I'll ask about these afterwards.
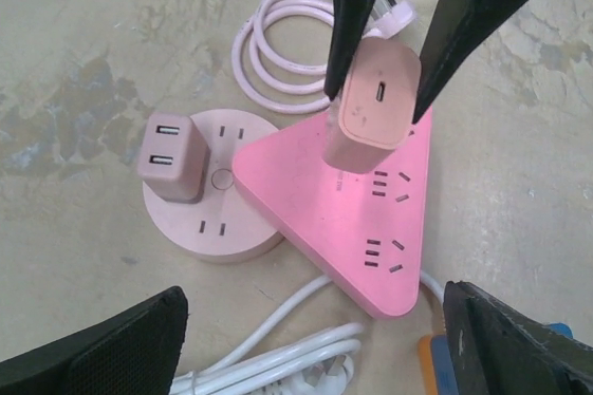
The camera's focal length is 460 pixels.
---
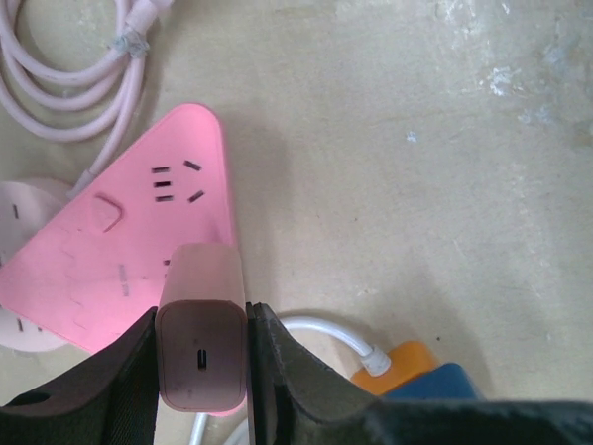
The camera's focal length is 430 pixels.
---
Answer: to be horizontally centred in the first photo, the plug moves right.
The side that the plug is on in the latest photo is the left.
